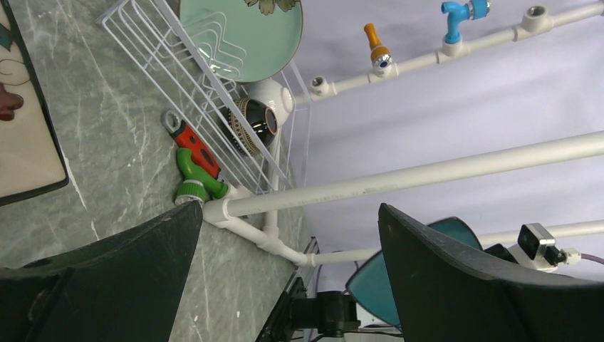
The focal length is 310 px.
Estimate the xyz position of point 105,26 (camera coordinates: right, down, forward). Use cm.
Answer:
(-22.2, -16.5, 34.4)

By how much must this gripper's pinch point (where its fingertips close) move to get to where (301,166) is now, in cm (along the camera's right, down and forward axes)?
(0.7, -3.6, 74.3)

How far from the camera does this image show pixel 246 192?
1.721 ft

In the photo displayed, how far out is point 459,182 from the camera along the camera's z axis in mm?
806

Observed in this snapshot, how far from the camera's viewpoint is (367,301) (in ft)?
1.34

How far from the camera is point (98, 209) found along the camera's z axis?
32.2cm

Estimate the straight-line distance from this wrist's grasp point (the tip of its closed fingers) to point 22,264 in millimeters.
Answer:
255

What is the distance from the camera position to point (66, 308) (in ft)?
0.21

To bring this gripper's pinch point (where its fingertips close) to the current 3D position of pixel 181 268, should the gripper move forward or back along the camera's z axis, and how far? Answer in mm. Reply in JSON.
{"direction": "back", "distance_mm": 23}

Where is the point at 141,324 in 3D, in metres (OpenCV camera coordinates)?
(-0.050, 0.047, 0.095)

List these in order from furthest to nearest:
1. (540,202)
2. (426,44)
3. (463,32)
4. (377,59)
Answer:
(540,202) > (426,44) > (463,32) > (377,59)

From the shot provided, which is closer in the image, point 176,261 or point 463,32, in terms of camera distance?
point 176,261

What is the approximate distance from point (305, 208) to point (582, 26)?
2.521 feet

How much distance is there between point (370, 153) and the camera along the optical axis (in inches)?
32.98

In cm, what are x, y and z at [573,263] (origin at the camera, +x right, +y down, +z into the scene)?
(37.0, 12.3, 41.4)

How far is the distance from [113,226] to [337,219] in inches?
26.22

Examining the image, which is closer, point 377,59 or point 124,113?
point 124,113

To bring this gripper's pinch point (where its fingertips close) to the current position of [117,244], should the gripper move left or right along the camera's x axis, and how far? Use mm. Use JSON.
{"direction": "left", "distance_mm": 48}

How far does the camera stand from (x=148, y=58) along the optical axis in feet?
1.41

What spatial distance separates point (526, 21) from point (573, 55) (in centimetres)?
17.2

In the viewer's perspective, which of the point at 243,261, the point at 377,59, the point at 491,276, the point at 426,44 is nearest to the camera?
the point at 491,276

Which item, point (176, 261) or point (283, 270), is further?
point (283, 270)

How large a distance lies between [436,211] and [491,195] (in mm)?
144

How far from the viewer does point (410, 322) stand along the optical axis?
106 mm

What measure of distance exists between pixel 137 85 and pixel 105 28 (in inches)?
2.80

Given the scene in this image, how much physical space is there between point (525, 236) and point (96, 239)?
1.853ft

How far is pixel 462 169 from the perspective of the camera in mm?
341
